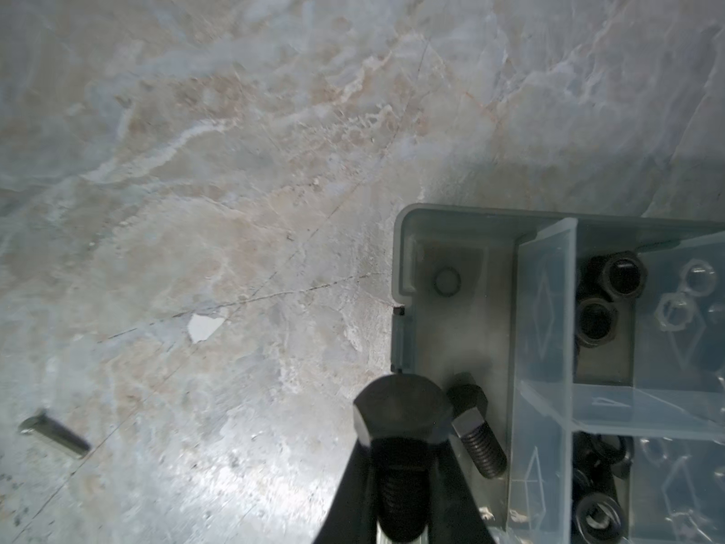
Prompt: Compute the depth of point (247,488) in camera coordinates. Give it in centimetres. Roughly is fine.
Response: 18

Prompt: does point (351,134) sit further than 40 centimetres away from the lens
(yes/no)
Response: no

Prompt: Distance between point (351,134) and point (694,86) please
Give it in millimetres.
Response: 209

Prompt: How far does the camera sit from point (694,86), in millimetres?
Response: 163

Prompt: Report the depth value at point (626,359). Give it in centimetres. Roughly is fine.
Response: 16

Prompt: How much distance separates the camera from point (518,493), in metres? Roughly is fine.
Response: 0.15

